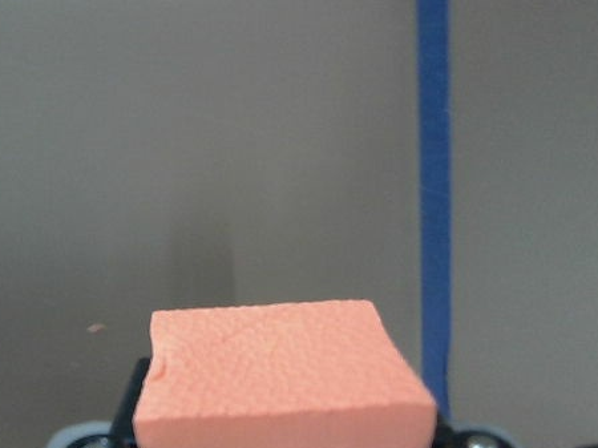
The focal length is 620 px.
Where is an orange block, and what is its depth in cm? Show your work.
Pixel: (286, 420)
Edge pixels: (136, 432), (432, 432)
Span in the image = 432 - 136 = 296 px
Physical span ≈ 5.2 cm
Distance from the camera = focal length · physical span / span in the image = 620 · 5.2 / 296 = 10.9 cm
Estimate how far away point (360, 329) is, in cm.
13.8
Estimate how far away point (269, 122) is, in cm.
17.6
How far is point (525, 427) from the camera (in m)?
0.198
